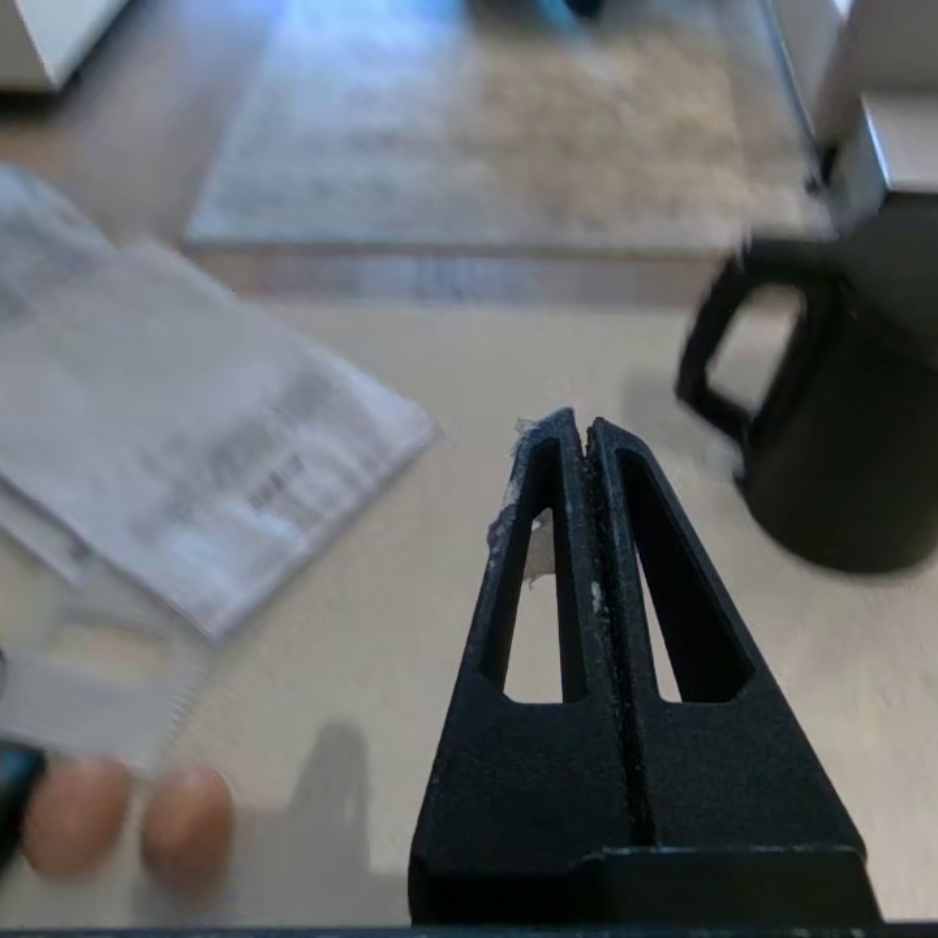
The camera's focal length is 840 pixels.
1. If this photo were printed mirror-reversed across a two-page spread, which page would the egg at [82, 792] be on, right or left?
right
2. If this photo were flipped horizontally, which side of the egg at [82, 792] would the kettle handle appear on, right or left?
left
3. Which side border of the image, left or right, has more space between it and the kettle handle?
left
4. If the robot collected items in top-down order as shown in the photo, which of the egg at [82, 792] or the kettle handle would be collected later?
the egg
